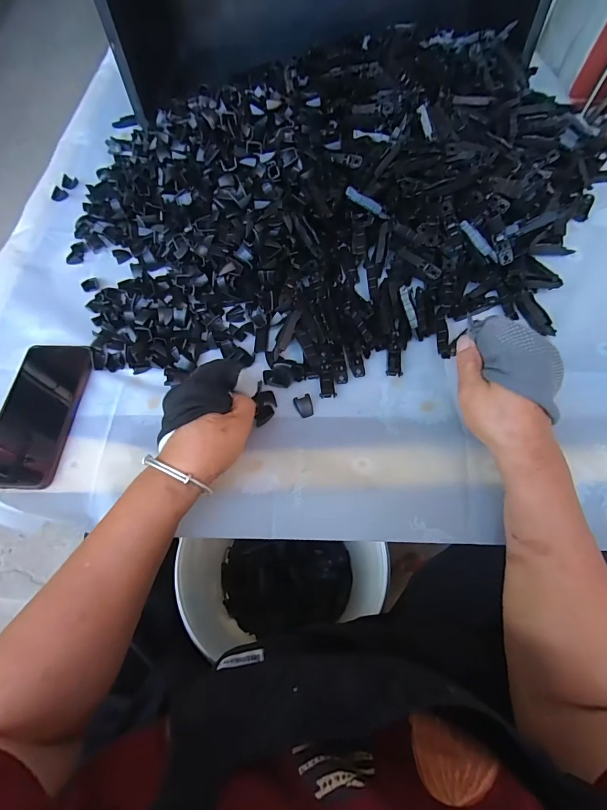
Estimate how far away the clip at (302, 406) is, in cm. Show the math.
Edge pixels: (300, 397), (307, 418)
True size: about 2.3 cm
Size in pixels = sqrt((307 - 300)^2 + (418 - 397)^2) = 22 px
Focal length: about 380 px
Distance = focal length * true size / size in pixels = 380 * 2.3 / 22 = 39.7 cm
